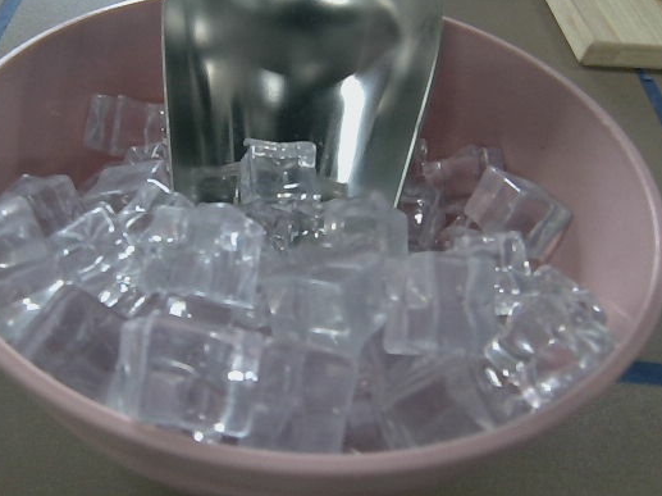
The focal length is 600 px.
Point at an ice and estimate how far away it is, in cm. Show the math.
Pixel: (506, 200)
Opposite edges: (477, 188), (559, 236)
Size in pixels = sqrt((559 - 477)**2 + (236 - 188)**2) = 95 px
True size ~ 3.2 cm
Distance = focal length * true size / size in pixels = 600 * 3.2 / 95 = 20.2 cm
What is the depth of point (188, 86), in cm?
21.5
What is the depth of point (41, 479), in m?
0.20
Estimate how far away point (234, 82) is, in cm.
22.1
